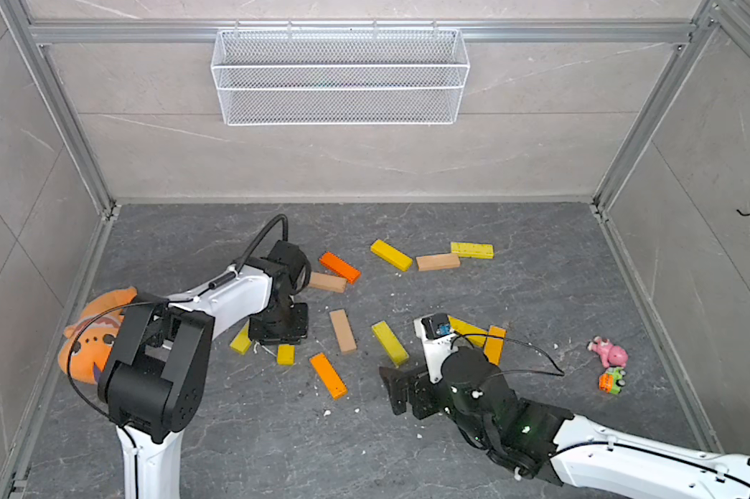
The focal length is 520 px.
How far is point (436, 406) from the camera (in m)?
0.74
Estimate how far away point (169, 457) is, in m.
0.59
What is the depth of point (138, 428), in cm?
55.9
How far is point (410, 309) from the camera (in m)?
1.05
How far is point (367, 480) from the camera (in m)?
0.84
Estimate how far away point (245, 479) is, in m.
0.84
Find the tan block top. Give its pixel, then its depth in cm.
(444, 259), 112.0 cm
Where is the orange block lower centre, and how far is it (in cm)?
(332, 381), 93.7 cm
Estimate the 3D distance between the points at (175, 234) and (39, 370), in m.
0.38
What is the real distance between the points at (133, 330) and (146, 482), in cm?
18.0
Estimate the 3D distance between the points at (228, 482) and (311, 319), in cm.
32.9
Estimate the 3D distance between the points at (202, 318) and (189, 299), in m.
0.04
